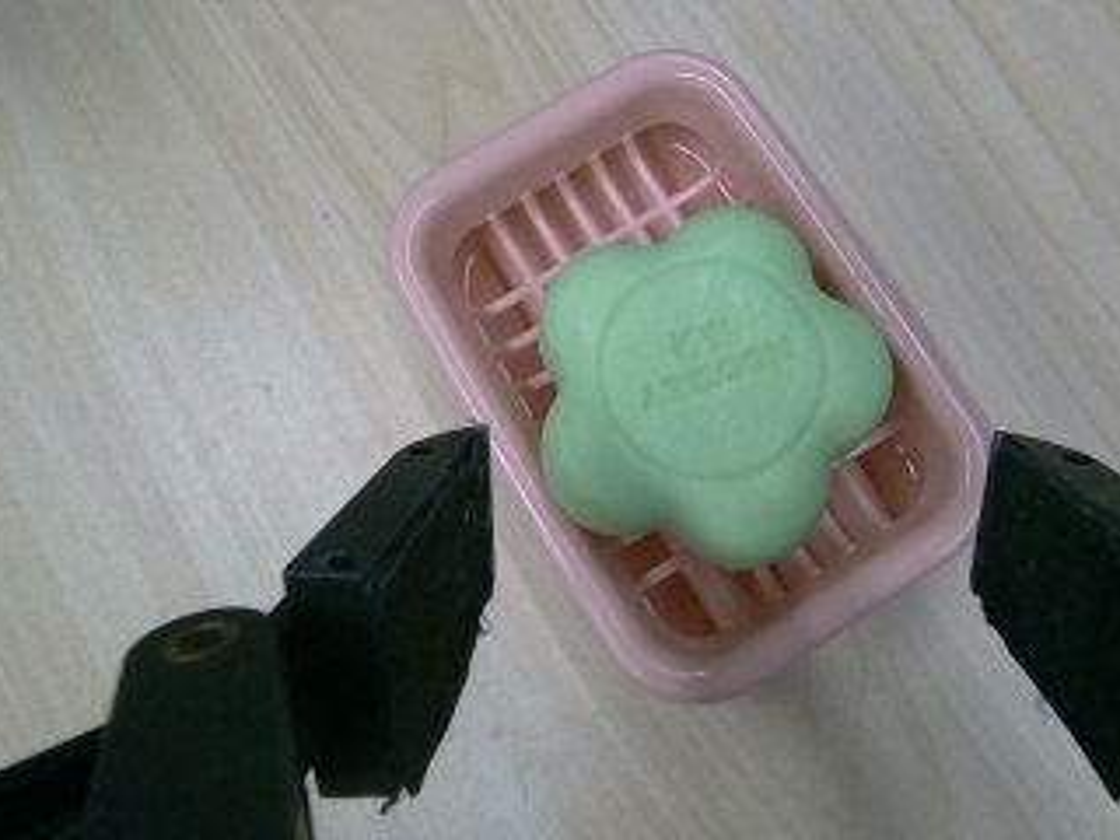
Input: Find the distance between the pink soap dish at 652,148 and the camera. (Unit: m) Just the number.
Output: 0.166
Input: Looking at the picture, what's the actual width of the pink soap dish at 652,148 in m? Just the number.
Output: 0.084
Input: How far are the pink soap dish at 652,148 and the green flower-shaped soap at 719,372 from each other in m? Just the number.
Output: 0.065
Input: How long is it, the pink soap dish at 652,148 in m? Just the number.
Output: 0.119
